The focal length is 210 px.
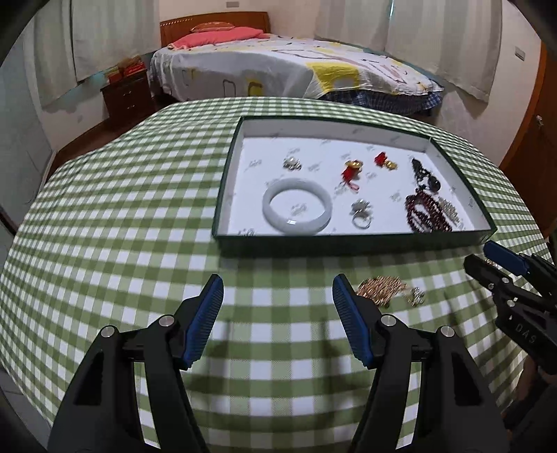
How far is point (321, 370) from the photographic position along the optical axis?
4.90 inches

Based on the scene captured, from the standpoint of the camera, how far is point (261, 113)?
404 mm

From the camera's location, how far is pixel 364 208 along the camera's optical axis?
21.0 centimetres

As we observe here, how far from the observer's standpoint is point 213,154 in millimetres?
276

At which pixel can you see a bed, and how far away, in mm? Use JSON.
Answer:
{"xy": [296, 70], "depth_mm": 465}

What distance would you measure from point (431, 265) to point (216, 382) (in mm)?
220

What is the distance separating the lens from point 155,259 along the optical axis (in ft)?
0.572

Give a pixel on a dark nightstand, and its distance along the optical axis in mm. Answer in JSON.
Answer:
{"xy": [127, 94], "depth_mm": 1289}

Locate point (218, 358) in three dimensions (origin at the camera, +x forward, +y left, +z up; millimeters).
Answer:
(128, 43, -95)

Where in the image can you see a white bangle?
(297, 206)

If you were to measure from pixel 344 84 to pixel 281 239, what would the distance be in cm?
60.4

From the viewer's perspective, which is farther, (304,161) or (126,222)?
(304,161)

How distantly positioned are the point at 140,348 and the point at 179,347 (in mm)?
18

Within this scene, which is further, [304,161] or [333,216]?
[304,161]

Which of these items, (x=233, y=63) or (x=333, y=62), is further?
(x=233, y=63)

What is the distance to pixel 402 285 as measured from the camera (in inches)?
6.48

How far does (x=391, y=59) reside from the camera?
1.120m

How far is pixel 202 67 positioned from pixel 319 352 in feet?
3.784

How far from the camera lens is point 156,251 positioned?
0.179 metres

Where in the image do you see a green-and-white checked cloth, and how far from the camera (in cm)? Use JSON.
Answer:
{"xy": [122, 209], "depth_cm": 21.1}

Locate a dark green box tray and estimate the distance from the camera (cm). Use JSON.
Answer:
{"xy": [352, 239], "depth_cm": 15.8}

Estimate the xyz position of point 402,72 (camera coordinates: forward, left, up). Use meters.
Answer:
(0.890, -0.750, 0.921)

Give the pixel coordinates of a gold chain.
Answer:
[383, 288]
